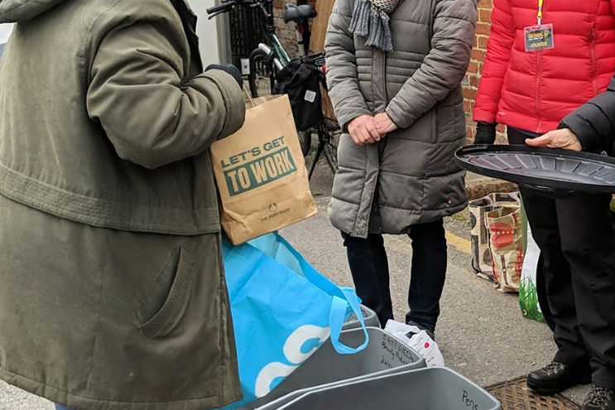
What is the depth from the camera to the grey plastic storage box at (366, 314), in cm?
317.4
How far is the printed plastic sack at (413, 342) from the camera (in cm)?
372.9
